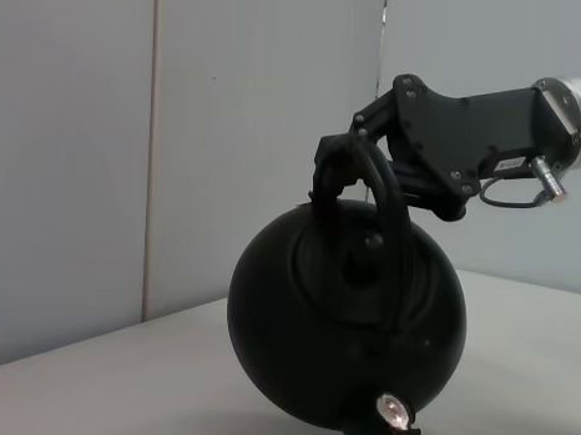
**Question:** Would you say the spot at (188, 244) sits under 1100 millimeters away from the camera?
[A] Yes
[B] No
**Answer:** [A] Yes

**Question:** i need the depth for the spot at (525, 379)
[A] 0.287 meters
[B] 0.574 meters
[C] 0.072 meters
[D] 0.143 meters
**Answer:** [B] 0.574 meters

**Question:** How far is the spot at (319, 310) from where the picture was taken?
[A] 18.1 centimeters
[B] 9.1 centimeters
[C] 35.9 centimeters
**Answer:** [C] 35.9 centimeters

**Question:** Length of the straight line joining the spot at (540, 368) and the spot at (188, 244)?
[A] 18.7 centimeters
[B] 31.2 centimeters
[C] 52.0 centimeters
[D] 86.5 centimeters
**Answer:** [B] 31.2 centimeters

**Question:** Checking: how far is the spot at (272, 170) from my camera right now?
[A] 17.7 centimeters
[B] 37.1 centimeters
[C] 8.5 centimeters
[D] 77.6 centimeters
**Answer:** [D] 77.6 centimeters

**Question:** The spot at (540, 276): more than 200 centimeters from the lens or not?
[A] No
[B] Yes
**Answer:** [A] No

